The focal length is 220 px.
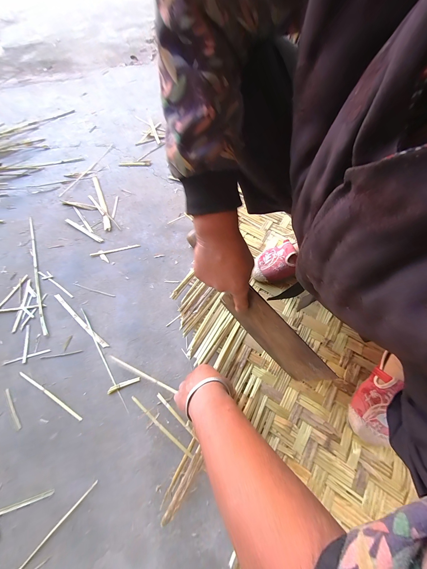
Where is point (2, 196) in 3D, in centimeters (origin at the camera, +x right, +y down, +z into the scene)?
(-70.7, -29.4, 72.4)

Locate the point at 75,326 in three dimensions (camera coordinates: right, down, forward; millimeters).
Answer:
(-315, 96, 496)

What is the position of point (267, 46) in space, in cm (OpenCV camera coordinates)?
(5.4, -23.6, 21.5)

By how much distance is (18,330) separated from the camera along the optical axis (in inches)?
19.45

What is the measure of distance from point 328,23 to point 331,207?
95mm

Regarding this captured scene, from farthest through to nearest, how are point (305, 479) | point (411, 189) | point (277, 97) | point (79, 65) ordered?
point (79, 65), point (305, 479), point (277, 97), point (411, 189)

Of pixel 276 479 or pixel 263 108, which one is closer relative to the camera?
pixel 276 479

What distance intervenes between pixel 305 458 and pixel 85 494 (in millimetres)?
366

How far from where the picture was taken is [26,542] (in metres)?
0.33

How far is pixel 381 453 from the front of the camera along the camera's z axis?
1.195 feet

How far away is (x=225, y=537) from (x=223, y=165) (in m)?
0.51

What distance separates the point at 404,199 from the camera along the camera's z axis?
9.1 cm

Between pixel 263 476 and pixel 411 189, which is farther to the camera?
pixel 263 476

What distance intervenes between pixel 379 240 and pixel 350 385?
0.42 meters

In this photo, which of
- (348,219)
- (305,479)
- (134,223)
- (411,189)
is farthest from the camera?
(134,223)

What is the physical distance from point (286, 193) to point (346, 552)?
16.21 inches

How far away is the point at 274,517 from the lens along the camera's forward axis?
0.451 feet

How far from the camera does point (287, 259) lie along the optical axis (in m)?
0.49

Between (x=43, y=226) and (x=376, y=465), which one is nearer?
(x=376, y=465)

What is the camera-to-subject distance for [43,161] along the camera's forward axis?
823mm

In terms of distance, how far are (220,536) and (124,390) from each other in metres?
0.27

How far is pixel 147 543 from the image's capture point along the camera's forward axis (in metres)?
0.32

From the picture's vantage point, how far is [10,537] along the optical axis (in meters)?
0.33
